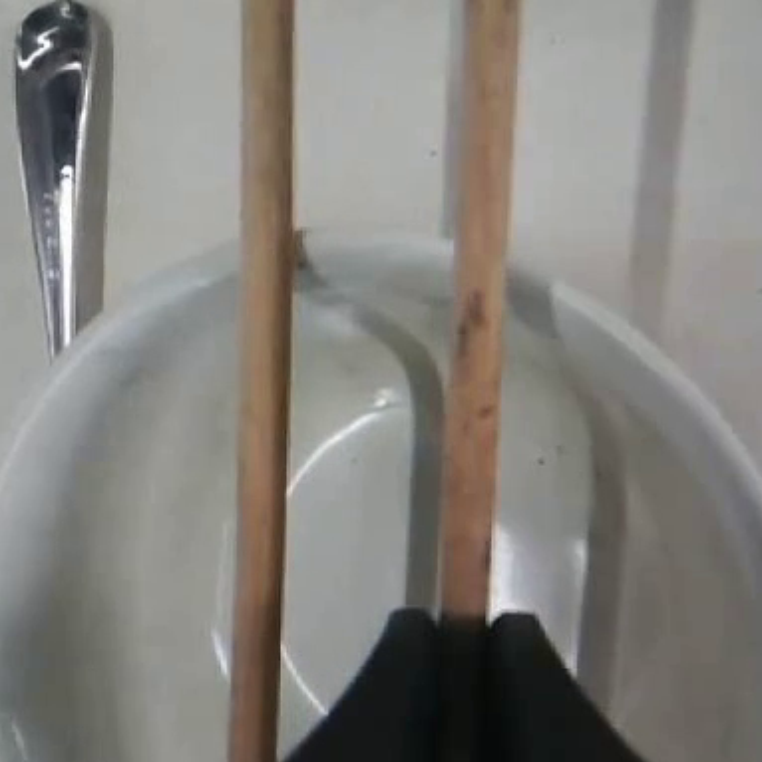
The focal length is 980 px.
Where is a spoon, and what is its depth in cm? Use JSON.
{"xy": [64, 40], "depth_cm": 19.9}
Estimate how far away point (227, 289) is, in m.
0.141
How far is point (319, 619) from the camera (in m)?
0.193
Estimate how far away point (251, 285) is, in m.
0.133
